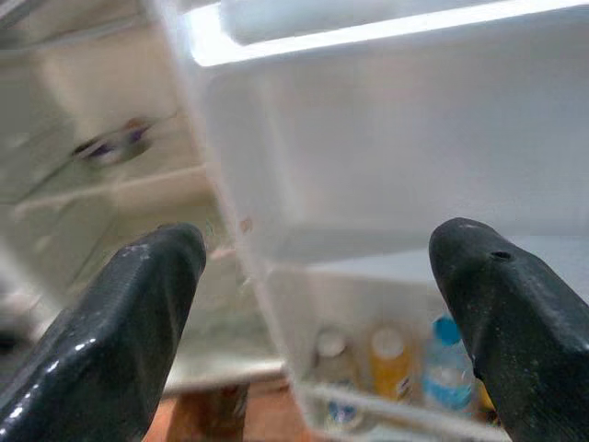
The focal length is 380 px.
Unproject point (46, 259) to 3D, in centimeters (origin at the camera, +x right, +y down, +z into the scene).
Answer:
(-44.2, 7.0, 65.4)

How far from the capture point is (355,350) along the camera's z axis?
558 mm

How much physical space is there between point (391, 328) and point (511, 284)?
475 millimetres

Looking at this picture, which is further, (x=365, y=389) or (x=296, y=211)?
(x=365, y=389)

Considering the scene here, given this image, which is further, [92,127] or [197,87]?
[92,127]

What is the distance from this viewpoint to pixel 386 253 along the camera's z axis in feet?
1.33

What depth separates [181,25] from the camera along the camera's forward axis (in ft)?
0.92

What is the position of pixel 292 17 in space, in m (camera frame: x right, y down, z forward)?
(-0.004, -0.155, 0.286)

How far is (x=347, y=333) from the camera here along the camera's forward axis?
1.819 feet

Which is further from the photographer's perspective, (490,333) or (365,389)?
(365,389)

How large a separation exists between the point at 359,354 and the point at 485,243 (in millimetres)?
515

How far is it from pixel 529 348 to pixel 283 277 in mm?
402

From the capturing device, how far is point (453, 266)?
0.286 ft

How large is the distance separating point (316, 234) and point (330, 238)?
0.061ft

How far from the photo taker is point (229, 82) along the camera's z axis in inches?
12.34

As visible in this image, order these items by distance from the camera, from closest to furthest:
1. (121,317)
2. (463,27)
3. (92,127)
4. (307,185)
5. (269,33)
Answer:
1. (121,317)
2. (463,27)
3. (269,33)
4. (307,185)
5. (92,127)

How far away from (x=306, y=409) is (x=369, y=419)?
95 millimetres

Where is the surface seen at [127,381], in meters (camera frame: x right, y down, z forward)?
(-0.028, 0.027, 0.062)

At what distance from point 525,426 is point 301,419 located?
740 millimetres

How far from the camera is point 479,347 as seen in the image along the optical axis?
79mm

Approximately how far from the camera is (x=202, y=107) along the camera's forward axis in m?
0.31

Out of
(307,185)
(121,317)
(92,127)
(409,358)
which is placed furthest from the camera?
(92,127)

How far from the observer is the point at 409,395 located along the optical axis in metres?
0.51
